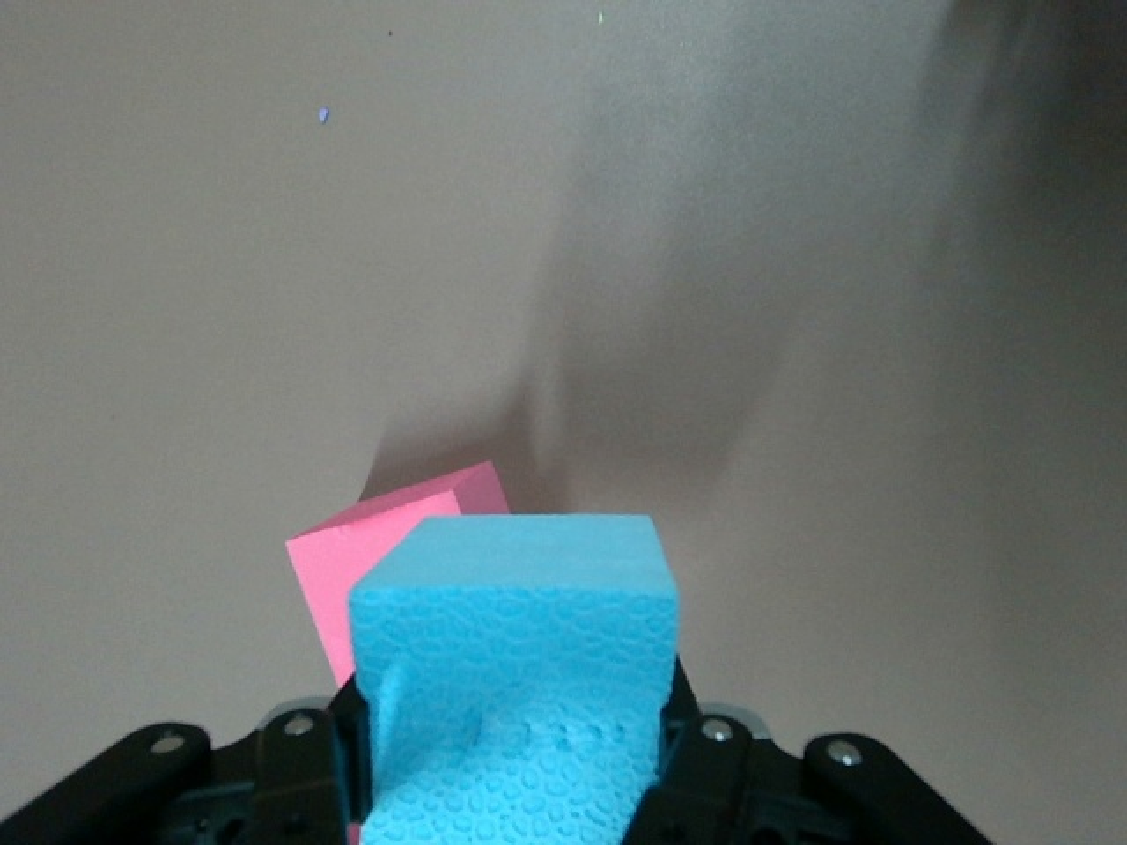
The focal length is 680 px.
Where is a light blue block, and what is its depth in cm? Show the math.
Pixel: (515, 638)
Endpoints: (358, 680), (671, 680)
Apparent size = 671 - 358 = 313 px
Actual size ~ 5.5 cm
Distance = focal length * actual size / apparent size = 680 * 5.5 / 313 = 11.9 cm
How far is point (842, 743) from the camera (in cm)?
10.9
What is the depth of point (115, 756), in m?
0.105
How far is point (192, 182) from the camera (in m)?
0.274
